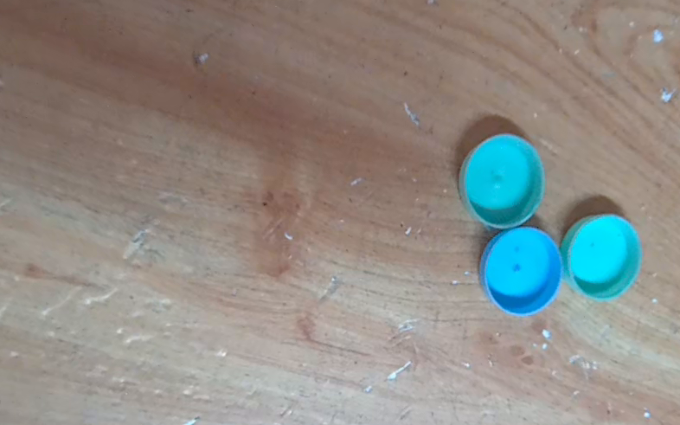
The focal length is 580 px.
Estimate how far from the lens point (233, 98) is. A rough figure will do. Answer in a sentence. As far as I can tell, point (233, 98) is 7 in from the camera.
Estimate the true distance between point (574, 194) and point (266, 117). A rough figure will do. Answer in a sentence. The segment joining point (574, 194) and point (266, 117) has a length of 4 in.
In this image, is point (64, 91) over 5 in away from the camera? yes
